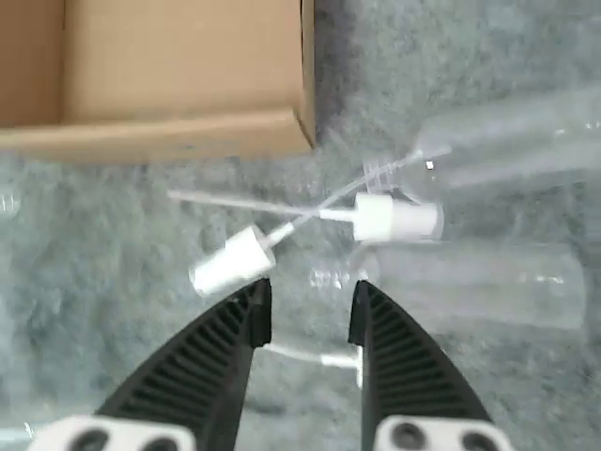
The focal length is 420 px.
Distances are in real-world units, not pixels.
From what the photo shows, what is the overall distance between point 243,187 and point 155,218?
0.055 meters

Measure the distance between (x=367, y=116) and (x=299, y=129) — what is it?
5.1 centimetres

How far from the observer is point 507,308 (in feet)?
0.671

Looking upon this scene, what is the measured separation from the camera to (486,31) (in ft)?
0.706

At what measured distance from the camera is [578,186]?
7.96 inches

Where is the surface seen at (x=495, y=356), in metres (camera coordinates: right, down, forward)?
(0.089, 0.062, 0.204)

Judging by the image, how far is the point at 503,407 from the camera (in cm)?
20.2

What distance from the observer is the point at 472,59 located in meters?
0.215

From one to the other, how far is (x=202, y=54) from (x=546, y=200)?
0.202 m

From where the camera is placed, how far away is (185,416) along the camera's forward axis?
82 mm

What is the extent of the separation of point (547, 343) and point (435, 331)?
0.051m

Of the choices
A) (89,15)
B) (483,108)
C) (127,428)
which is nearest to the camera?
(127,428)

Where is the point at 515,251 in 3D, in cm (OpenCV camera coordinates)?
(10.0, 1.2, 20.5)

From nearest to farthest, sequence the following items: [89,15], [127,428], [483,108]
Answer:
[127,428], [483,108], [89,15]

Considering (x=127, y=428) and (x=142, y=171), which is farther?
(x=142, y=171)

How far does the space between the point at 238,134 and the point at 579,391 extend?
7.80 inches

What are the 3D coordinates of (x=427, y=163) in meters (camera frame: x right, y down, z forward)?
(0.060, -0.032, 0.215)

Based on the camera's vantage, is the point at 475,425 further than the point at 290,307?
No

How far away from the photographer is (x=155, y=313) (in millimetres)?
237

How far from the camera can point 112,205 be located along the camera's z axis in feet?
0.806

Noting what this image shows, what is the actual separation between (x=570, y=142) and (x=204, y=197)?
188mm

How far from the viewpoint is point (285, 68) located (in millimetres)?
236

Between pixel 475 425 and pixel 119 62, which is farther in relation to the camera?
pixel 119 62
